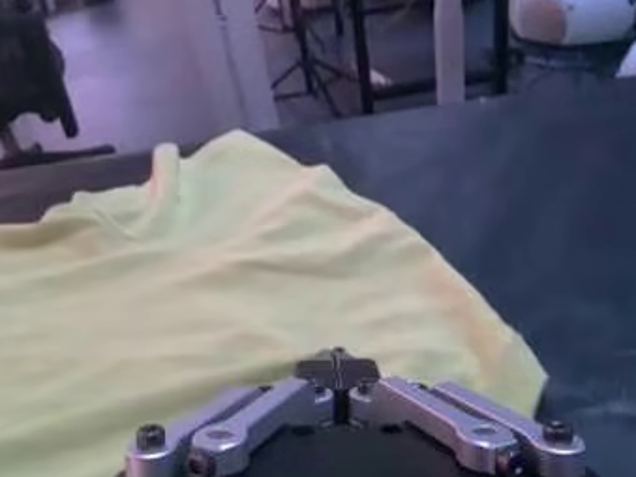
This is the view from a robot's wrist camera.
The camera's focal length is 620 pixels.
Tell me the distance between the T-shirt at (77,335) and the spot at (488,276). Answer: 21.2 centimeters
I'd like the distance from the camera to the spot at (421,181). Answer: 39.2 centimeters
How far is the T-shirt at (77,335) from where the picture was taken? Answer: 31.8 centimeters
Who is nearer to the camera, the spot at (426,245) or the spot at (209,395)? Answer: The spot at (209,395)
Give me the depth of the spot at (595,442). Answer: 23.1 centimeters
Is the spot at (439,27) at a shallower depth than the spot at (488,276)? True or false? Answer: False
